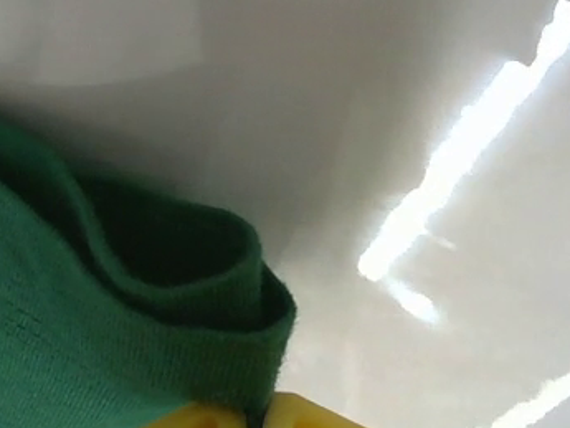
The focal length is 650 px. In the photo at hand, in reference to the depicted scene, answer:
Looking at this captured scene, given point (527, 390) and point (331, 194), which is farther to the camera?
point (527, 390)

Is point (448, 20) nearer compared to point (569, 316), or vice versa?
point (448, 20)

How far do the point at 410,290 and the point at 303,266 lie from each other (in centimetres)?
1.7

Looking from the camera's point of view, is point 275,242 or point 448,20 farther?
point 275,242

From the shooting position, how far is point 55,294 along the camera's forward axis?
9.4 centimetres

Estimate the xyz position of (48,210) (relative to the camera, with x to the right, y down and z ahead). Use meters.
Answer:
(-0.034, 0.000, 0.092)

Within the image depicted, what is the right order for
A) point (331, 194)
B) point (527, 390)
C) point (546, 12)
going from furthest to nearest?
point (527, 390) > point (331, 194) > point (546, 12)

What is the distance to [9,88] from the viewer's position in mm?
87

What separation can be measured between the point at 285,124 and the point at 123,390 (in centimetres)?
4.8

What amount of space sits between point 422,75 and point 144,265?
1.98 inches

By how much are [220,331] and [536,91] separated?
5.2 cm

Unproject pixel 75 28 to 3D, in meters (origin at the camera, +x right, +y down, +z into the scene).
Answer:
(-0.027, -0.023, 0.080)

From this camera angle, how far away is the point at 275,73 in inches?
3.21

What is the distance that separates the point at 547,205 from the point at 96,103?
0.208 ft

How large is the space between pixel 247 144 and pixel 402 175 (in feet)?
0.071

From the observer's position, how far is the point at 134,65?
83mm

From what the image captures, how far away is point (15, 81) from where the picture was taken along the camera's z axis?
0.086 meters

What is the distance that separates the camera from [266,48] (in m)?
0.079

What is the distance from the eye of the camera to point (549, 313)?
104 mm

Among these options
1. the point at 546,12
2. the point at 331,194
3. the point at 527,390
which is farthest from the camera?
the point at 527,390

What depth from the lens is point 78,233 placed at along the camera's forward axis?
9.2 cm

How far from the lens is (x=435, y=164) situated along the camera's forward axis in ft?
0.289

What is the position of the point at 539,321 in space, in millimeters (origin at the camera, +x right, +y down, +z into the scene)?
(40, 17, 106)
